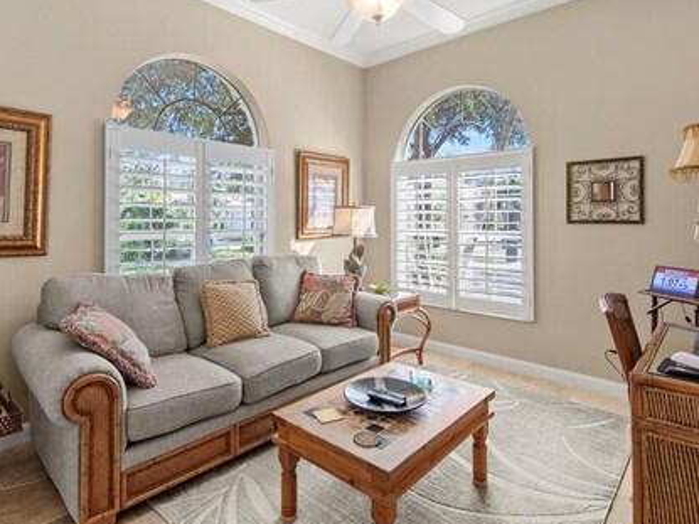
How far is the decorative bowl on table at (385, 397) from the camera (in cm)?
199.1
